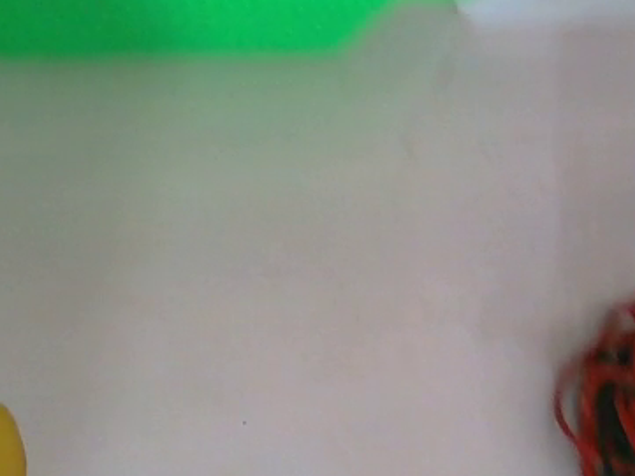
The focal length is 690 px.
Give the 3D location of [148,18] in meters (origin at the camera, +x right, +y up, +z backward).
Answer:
(-0.061, 0.079, -0.245)

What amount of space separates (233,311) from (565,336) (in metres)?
0.155

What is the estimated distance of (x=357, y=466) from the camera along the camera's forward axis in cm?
26.3

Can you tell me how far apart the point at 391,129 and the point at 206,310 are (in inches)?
5.04

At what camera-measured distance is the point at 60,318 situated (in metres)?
0.247

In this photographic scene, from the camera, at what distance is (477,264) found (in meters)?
0.317

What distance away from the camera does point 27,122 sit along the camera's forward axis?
269mm

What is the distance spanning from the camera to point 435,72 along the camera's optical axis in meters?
0.355

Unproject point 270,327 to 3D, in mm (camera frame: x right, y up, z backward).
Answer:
(-18, -34, -272)

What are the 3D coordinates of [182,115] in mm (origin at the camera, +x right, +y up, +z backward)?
(-58, 53, -293)

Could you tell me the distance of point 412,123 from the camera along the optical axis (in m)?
0.336

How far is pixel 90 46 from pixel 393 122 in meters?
0.142

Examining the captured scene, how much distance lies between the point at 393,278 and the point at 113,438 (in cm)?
12.7

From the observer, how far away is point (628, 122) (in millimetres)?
393

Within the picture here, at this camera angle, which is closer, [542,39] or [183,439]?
[183,439]

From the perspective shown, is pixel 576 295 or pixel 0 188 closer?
pixel 0 188

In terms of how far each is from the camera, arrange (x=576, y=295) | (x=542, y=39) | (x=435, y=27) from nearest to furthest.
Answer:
(x=576, y=295)
(x=435, y=27)
(x=542, y=39)

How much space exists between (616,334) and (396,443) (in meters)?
0.127

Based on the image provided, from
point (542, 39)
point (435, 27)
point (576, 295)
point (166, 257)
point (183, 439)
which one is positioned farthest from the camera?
point (542, 39)

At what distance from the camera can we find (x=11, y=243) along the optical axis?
25.1 cm

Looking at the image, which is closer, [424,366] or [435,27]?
[424,366]

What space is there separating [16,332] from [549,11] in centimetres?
30.2

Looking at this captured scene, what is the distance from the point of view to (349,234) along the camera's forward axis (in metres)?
0.300
